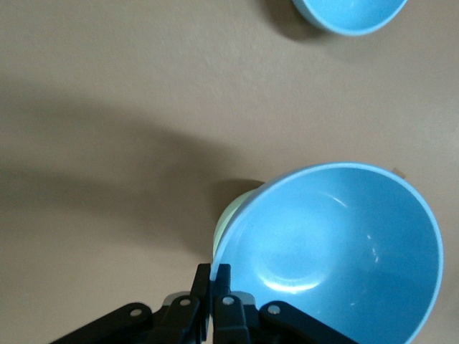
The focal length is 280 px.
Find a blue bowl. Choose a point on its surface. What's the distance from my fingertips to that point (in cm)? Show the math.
Where the fingertips would meet: at (214, 280), depth ≈ 16.4 cm
Blue bowl: at (337, 240), depth ≈ 17.9 cm
Ahead = object depth - fingertip depth = 17.9 - 16.4 = 1.5 cm
Right of the fingertips ≈ 7.9 cm
Down from the fingertips ≈ -2.0 cm
Straight-line distance = √(ahead² + right² + down²) = √(1.5² + 7.9² + (-2.0)²) = 8.3 cm
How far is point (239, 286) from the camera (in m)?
0.174
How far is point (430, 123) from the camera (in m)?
0.384
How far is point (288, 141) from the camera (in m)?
0.336
